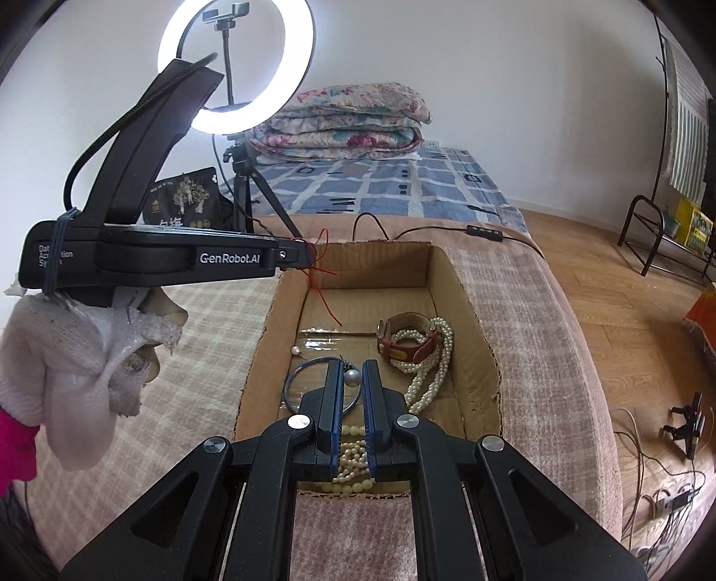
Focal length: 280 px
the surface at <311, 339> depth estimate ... 28.2 cm
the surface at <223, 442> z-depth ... 6.5 cm
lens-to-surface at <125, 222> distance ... 7.5 cm
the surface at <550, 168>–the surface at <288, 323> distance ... 169.4 cm
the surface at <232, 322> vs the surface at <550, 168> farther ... the surface at <550, 168>
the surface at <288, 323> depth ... 26.8 cm
